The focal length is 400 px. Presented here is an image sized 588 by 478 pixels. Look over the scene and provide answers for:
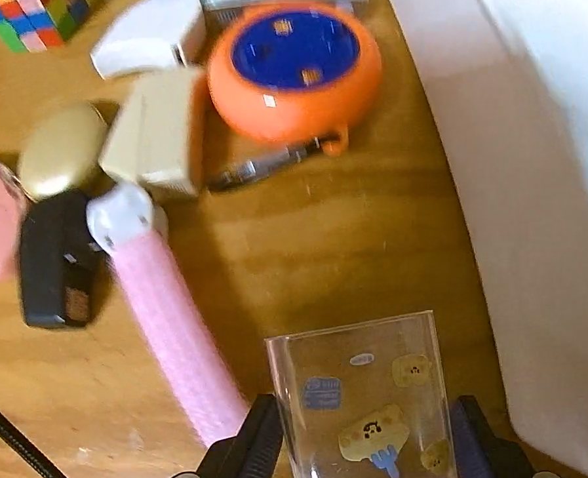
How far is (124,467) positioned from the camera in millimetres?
147

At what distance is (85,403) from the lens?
0.155 m

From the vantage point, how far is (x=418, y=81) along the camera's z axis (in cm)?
19.7

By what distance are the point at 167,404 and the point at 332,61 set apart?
0.158m

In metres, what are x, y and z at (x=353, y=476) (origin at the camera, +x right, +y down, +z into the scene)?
(0.014, 0.063, 0.094)

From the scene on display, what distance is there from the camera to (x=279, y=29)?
0.166 metres

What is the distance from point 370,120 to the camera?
190mm

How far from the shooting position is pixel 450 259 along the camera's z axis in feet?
0.557

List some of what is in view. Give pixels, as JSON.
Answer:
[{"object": "white bin", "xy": [558, 125]}, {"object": "clear cup", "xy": [362, 427]}]

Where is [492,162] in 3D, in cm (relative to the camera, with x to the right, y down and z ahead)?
(7.1, -3.0, 13.4)

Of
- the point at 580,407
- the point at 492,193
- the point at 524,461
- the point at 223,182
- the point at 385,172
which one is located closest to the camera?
the point at 524,461

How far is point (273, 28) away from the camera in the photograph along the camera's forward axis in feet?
0.548

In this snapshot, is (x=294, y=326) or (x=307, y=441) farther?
(x=294, y=326)

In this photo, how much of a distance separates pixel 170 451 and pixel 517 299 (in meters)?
0.153

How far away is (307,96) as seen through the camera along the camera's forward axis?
0.154 meters

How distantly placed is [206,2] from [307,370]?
7.79 inches

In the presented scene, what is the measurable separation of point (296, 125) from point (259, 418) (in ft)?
0.361

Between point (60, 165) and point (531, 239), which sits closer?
point (531, 239)
